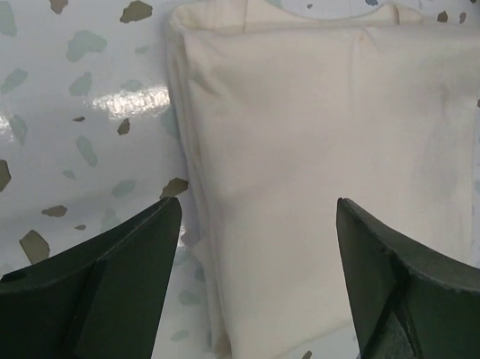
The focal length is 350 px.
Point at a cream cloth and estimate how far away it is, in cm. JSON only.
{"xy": [303, 113], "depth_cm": 23.2}
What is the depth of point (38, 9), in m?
0.180
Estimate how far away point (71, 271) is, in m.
0.074
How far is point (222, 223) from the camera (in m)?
0.200
